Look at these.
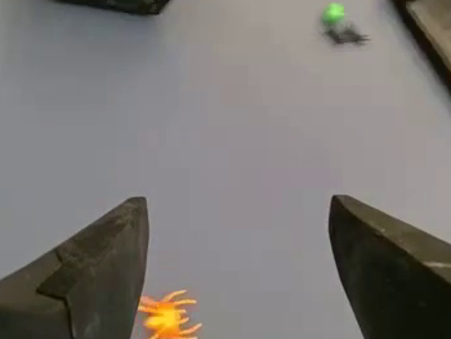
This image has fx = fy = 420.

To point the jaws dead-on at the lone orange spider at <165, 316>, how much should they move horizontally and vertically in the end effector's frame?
26 mm left / 94 mm down.

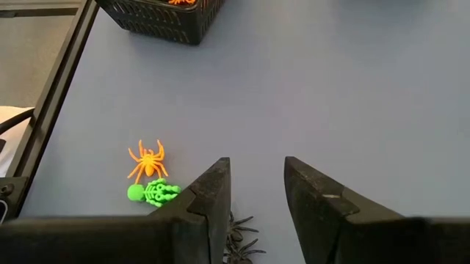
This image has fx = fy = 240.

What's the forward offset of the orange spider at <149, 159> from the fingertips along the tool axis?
~60 mm.

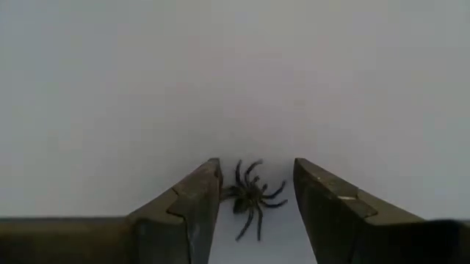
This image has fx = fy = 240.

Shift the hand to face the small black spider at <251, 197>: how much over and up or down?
3 mm left / 7 mm down.

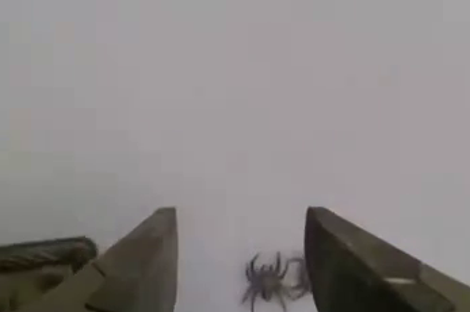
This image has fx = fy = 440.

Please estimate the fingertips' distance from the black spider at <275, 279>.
~144 mm.

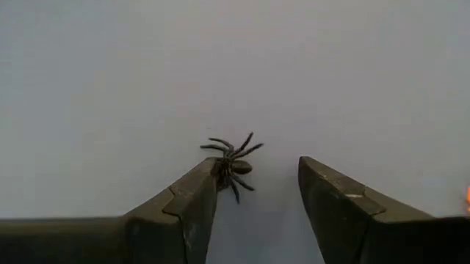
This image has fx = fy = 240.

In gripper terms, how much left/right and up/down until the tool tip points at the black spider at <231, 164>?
11 mm left / 3 mm up.

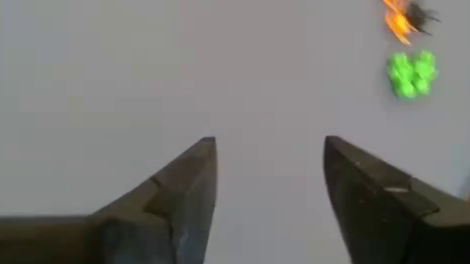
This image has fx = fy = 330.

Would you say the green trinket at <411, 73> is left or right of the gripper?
Right.

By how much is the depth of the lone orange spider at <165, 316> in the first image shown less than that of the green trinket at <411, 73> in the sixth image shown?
63 mm.

